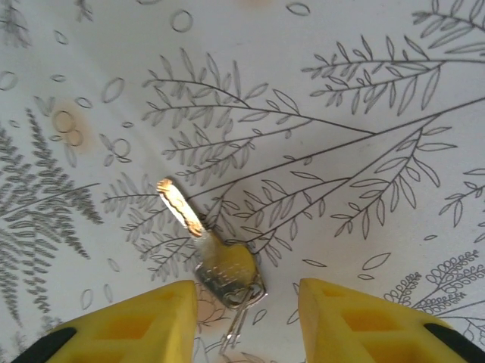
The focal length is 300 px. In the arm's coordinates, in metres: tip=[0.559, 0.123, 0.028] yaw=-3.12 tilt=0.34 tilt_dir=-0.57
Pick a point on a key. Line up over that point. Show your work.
Key: at (218, 261)
Going straight down, the gripper lands at: (255, 279)
Offset right in the image: about -0.013 m
Offset up in the image: about 0.005 m
Image right, in the arm's axes = (cos(yaw), sin(yaw)) = (cos(-3.12), sin(-3.12)) = (-1.000, -0.022)
Image up, in the arm's axes = (-sin(yaw), cos(yaw)) = (0.022, -1.000)
Move = offset right * image right + offset up * image up = -0.013 * (-1.000, -0.022) + 0.005 * (0.022, -1.000) = (0.013, -0.005) m
New position = tip + move = (0.559, 0.123) + (0.013, -0.005) = (0.572, 0.118) m
Length of the move = sqrt(0.013^2 + (-0.005)^2) = 0.014 m
Lined up already (within 0.02 m)? 0.014 < 0.02, so yes
